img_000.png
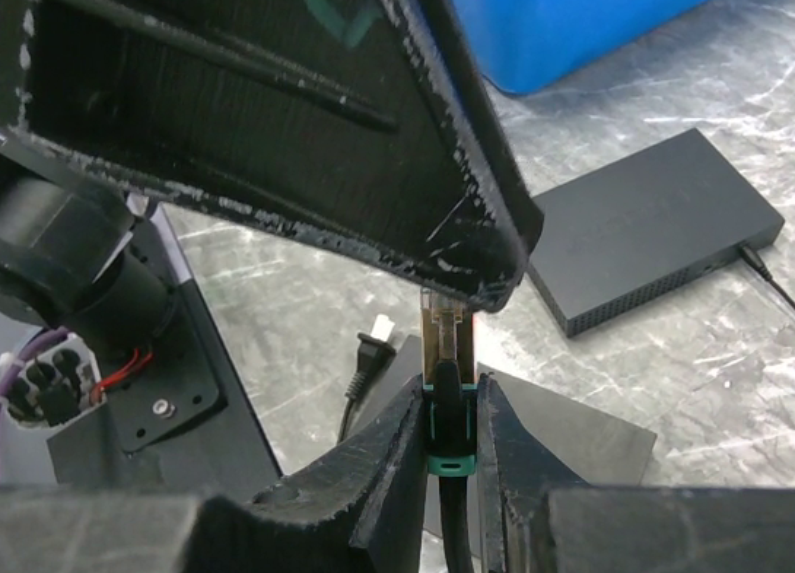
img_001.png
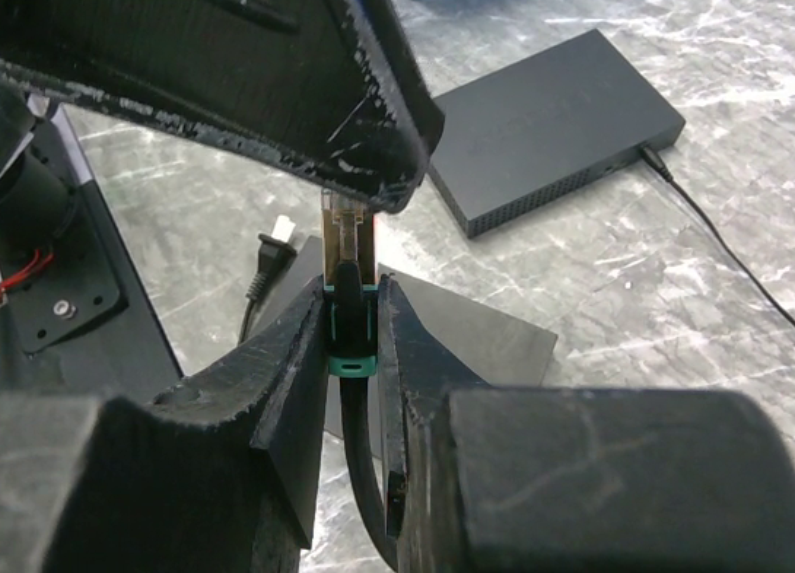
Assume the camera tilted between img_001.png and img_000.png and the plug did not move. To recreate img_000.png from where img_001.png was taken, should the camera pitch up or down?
up
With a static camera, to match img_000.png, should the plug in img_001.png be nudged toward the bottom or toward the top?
toward the bottom
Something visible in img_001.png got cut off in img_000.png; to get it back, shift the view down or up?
down
